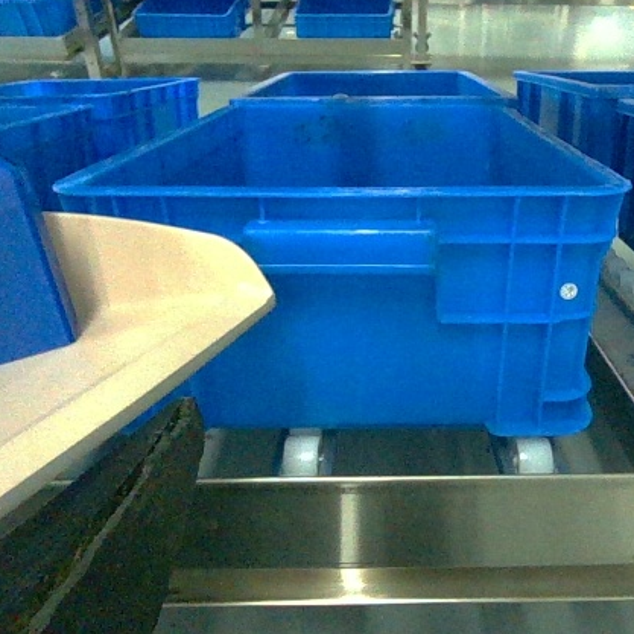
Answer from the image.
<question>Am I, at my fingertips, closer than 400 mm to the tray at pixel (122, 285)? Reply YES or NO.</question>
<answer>YES</answer>
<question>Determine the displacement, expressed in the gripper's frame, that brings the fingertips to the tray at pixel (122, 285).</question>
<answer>150 mm to the left, 89 mm down, 190 mm forward</answer>
